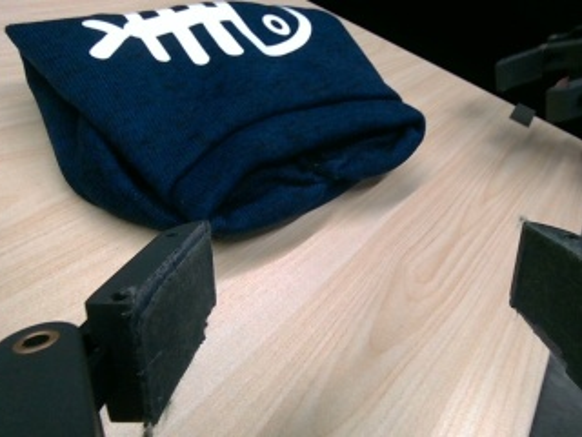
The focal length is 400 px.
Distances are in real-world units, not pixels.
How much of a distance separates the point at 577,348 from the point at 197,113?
0.184 metres

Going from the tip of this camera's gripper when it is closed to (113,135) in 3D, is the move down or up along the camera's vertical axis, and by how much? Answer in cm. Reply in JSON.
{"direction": "up", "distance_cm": 4.5}

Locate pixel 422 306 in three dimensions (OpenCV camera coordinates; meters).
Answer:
(0.066, 0.044, 0.192)

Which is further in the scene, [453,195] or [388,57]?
[388,57]

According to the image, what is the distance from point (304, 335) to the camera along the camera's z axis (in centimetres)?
17.0

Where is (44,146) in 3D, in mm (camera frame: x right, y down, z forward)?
(-131, -38, 224)

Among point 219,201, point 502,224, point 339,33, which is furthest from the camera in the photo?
point 339,33

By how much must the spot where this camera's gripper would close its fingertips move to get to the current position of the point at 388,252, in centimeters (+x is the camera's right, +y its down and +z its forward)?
(3.3, 1.1, 10.2)

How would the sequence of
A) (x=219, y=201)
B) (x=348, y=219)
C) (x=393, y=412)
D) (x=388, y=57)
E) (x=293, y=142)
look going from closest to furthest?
(x=393, y=412) < (x=219, y=201) < (x=293, y=142) < (x=348, y=219) < (x=388, y=57)

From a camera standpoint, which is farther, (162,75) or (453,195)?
(453,195)

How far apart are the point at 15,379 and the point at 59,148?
179mm

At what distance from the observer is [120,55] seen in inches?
8.41

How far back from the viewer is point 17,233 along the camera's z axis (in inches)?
7.16

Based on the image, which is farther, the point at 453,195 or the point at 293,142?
the point at 453,195

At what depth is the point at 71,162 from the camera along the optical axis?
201 millimetres

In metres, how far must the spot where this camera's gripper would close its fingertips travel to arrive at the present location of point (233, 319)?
0.081

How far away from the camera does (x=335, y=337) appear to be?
6.76 inches

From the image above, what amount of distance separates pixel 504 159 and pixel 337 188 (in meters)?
0.176

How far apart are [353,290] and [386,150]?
0.311 feet

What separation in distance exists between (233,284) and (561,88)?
0.790 feet

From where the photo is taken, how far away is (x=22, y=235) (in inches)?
7.16

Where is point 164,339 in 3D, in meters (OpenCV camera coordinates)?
(-0.023, 0.022, 0.074)

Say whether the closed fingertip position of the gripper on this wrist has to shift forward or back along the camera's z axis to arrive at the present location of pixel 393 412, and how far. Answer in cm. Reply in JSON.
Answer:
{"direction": "forward", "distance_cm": 4.0}

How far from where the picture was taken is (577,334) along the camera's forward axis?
0.233 ft

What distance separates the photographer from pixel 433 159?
29.2 centimetres

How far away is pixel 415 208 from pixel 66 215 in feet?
0.627

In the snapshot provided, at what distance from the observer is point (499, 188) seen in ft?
0.927
